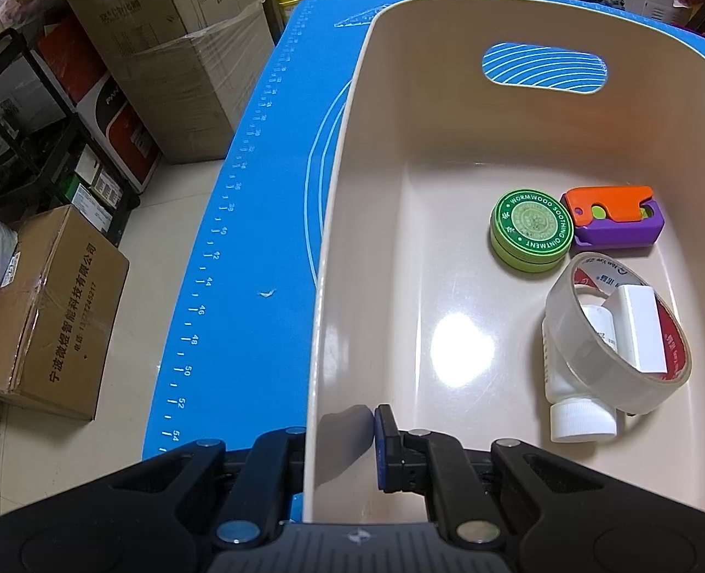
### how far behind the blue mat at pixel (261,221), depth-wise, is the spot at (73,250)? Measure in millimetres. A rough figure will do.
~413 mm.

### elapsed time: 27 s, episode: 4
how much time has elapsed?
27 seconds

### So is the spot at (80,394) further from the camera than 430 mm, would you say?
Yes.

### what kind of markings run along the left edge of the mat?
there's a white ruler scale with tick marks and numbers.

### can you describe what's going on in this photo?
a black gripper is reaching over the side of a glossy off-white bin that sits on a blue mat. inside the bin are a round green tin, an orange and purple item, a roll of clear tape, a white bottle and a white block. cardboard boxes and a black rack are on the tiled floor to the left.

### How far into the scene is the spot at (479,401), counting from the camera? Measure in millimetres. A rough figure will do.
~191 mm.

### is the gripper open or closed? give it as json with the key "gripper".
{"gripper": "open"}

